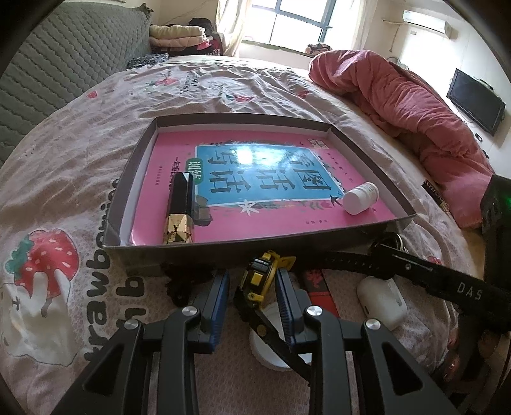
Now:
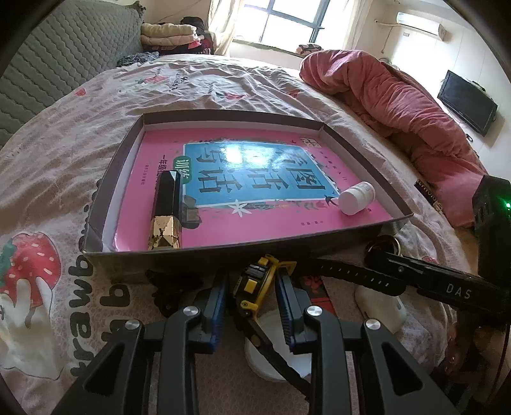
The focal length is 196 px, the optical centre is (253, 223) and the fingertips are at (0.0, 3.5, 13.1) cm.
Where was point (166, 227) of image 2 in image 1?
[180, 224]
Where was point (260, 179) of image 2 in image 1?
[268, 180]
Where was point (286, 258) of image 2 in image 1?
[288, 253]
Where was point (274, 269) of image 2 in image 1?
[276, 264]
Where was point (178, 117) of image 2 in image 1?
[189, 120]
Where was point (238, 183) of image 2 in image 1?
[247, 184]
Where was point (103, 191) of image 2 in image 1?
[121, 191]
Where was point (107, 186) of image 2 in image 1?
[124, 186]
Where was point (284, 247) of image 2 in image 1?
[288, 243]
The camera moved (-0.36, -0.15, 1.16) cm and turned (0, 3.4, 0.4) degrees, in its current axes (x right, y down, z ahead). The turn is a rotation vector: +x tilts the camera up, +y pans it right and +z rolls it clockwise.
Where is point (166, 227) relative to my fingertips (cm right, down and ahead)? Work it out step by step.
Match in image 1: (180, 224)
Lens distortion: small
Corrected for the turn = (180, 224) rotated by (0, -3.4, -0.4) degrees = (166, 225)
Shift in y = 225 - 227 = -2 px, too small to triangulate
Depth ≈ 11.8 cm
Right of the camera ≈ -5.6 cm
Down from the camera ≈ 0.2 cm
From the fingertips = (right, down, depth) - fingertips = (-5.6, 0.2, 11.8) - (0.0, 3.5, 13.1) = (-5.6, -3.3, -1.3) cm
If I closed now, would that point be between the fingertips? no
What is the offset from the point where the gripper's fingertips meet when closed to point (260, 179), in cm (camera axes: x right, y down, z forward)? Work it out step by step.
Match in image 1: (268, 180)
Lens distortion: small
Corrected for the turn = (268, 180) rotated by (0, -3.4, -0.4) degrees = (256, 180)
Shift in x = 256 - 260 = -4 px, too small to triangulate
Depth ≈ 19.9 cm
Right of the camera = (x - centre x) * depth / focal length = (260 - 253) * 19.9 / 196 = 0.7 cm
Down from the camera = (y - centre y) * depth / focal length = (179 - 223) * 19.9 / 196 = -4.5 cm
From the fingertips = (right, down, depth) - fingertips = (0.7, -4.5, 19.9) - (0.0, 3.5, 13.1) = (0.7, -8.0, 6.8) cm
If I closed now, would that point be between the fingertips? no
